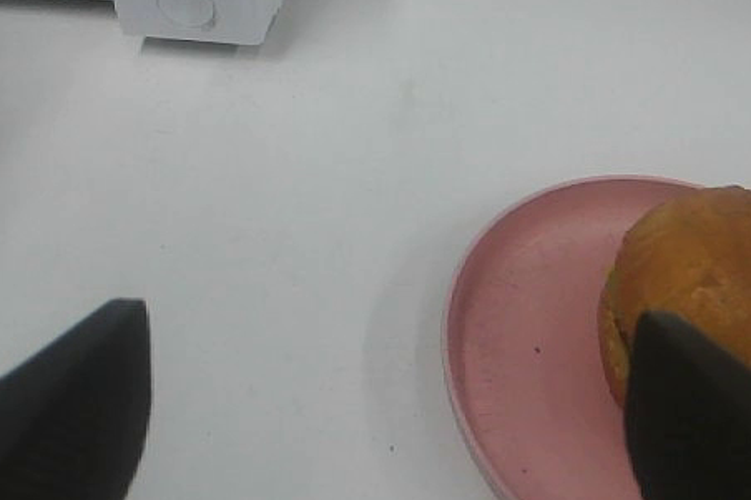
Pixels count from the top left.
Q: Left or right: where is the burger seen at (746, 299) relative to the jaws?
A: My answer: right.
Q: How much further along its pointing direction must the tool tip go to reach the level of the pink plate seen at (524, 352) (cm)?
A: The pink plate seen at (524, 352) is 23 cm ahead.
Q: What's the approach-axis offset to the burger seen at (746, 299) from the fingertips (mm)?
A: 156 mm.
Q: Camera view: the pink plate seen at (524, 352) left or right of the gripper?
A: I'd say right.
